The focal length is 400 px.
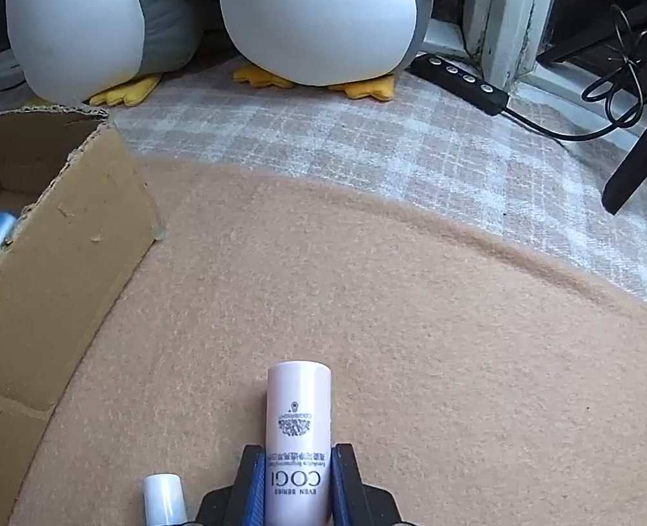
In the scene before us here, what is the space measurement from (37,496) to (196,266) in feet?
0.383

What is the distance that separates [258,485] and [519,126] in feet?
0.805

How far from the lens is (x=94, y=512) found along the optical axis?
10.5 centimetres

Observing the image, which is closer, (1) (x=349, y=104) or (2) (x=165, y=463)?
(2) (x=165, y=463)

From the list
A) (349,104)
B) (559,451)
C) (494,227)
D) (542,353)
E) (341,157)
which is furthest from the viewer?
(349,104)

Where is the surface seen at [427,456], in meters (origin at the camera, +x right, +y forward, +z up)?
(0.035, 0.117, -0.062)

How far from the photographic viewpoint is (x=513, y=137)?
0.218 metres

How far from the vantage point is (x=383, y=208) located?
176 millimetres

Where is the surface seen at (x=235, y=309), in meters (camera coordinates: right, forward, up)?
(-0.034, 0.150, -0.017)

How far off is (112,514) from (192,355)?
0.219 ft

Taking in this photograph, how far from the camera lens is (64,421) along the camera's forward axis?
124mm

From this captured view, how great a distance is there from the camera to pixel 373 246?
166 mm

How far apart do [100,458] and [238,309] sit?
7.8cm

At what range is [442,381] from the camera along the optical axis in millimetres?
132

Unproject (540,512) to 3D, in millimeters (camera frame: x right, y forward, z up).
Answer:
(78, 103, -80)

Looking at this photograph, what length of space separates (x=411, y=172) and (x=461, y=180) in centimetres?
2.6

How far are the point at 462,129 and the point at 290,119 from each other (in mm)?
98

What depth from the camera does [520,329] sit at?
144 millimetres

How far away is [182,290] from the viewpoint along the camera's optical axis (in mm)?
156

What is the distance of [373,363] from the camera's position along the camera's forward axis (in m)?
0.137

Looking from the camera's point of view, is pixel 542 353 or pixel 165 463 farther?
pixel 542 353

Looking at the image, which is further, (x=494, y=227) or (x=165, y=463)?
(x=494, y=227)

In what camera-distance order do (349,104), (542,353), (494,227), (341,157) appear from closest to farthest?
(542,353) < (494,227) < (341,157) < (349,104)
